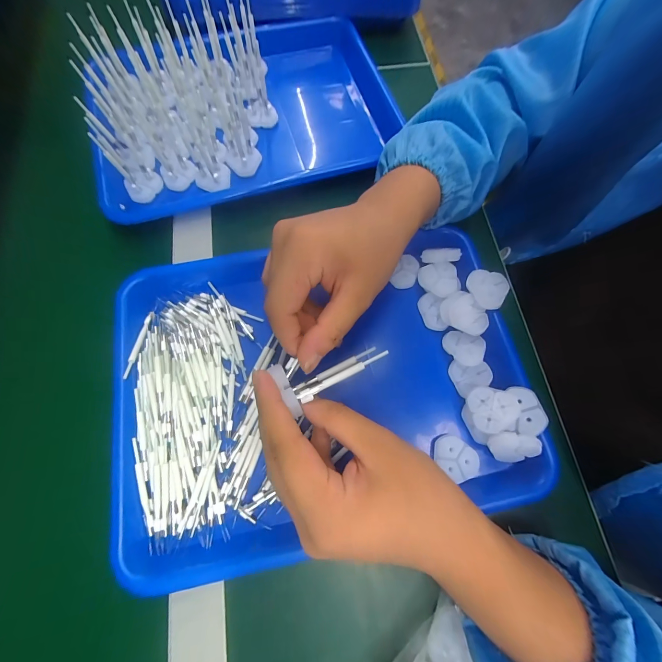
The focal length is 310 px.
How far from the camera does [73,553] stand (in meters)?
0.670

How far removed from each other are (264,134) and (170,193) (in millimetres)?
131

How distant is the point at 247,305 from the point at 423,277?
0.171m

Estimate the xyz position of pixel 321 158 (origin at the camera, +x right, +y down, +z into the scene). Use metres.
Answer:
(-0.011, -0.206, 0.365)

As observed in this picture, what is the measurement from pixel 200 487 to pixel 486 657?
21.4 centimetres

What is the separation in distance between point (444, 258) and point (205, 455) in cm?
26.7

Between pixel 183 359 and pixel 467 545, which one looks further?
pixel 183 359

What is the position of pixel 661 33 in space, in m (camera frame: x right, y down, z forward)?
(0.204, -0.183, 0.189)

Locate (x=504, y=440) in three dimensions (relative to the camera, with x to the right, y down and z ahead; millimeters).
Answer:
(135, 85, 237)

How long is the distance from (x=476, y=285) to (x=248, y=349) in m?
0.212

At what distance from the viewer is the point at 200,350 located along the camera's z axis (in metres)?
0.265

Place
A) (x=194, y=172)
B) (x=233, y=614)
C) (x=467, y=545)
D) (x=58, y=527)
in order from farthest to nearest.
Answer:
1. (x=58, y=527)
2. (x=194, y=172)
3. (x=233, y=614)
4. (x=467, y=545)

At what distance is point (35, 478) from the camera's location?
2.093ft

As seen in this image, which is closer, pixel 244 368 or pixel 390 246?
pixel 390 246

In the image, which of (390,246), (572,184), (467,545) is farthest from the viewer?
(572,184)

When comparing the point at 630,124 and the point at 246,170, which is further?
the point at 246,170

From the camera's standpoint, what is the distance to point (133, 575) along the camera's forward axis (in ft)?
0.669

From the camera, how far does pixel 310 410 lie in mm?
190

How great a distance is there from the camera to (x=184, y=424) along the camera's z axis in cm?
24.2

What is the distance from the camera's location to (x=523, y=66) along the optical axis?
0.269 metres

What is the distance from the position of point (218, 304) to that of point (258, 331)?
1.78 inches

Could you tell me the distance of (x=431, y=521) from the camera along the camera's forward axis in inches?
6.24

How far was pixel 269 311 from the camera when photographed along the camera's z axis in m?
0.191
